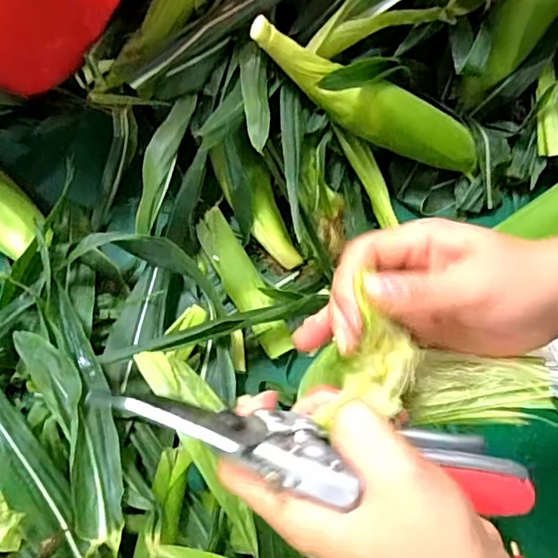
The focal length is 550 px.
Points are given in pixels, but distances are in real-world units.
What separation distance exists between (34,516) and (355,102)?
42.5cm

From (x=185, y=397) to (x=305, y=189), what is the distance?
220 millimetres

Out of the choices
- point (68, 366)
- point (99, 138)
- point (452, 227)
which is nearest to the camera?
point (452, 227)

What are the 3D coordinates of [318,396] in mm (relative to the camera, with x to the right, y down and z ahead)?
(19, 56, 262)

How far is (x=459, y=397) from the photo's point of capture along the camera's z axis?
0.292 metres

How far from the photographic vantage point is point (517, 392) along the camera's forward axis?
0.290 m

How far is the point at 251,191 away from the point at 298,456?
348 millimetres

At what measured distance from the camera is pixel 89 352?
46.4 cm

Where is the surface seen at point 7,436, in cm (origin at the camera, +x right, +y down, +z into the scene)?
(-21.0, 12.2, 42.8)

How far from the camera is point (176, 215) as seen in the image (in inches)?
21.12

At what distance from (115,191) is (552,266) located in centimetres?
44.4

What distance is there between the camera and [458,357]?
0.964 ft

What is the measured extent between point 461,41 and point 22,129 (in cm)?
46.3

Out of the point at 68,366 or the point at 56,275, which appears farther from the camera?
the point at 56,275

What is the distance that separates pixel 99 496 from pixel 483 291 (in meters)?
0.311

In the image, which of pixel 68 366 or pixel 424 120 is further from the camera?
pixel 424 120

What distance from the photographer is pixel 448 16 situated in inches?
20.06

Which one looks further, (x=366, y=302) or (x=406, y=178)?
(x=406, y=178)

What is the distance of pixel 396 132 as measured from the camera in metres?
0.521

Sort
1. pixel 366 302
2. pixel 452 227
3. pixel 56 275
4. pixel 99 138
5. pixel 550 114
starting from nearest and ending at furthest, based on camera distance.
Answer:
pixel 366 302
pixel 452 227
pixel 56 275
pixel 550 114
pixel 99 138

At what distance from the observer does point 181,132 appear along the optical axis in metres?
0.492

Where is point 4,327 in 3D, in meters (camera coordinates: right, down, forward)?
(-0.236, 0.042, 0.475)

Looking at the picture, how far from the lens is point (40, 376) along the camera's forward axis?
0.451 meters
